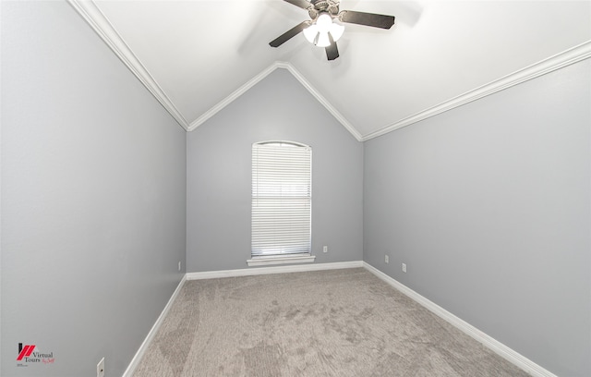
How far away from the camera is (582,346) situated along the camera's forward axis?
155 centimetres

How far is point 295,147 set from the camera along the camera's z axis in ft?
13.3

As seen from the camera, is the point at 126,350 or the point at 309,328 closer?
the point at 126,350

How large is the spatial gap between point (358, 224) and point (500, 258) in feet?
7.56

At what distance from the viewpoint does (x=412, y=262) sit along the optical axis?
3070mm

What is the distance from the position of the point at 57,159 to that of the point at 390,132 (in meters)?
3.60

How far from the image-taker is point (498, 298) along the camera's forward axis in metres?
2.06

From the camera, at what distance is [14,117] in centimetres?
85

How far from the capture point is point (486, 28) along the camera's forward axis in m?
1.78

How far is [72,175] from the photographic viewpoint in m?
1.15

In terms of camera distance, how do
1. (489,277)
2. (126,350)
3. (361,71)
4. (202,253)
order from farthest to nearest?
(202,253) > (361,71) > (489,277) > (126,350)

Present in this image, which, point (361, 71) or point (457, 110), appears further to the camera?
point (361, 71)

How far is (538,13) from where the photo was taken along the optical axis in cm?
154

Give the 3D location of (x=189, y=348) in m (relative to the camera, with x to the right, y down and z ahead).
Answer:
(-0.92, 1.39, 2.04)

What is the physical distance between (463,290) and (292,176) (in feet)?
8.87

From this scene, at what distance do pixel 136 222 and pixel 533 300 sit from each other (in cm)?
315

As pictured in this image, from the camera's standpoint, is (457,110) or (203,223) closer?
(457,110)

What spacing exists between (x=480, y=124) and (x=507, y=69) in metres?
0.47

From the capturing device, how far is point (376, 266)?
3854 millimetres

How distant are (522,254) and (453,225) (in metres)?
0.64

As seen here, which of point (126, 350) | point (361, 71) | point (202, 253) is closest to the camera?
point (126, 350)

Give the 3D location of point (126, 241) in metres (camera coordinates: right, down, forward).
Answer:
(-1.22, 0.38, 1.71)

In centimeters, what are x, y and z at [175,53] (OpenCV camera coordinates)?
(-99, -112, 194)
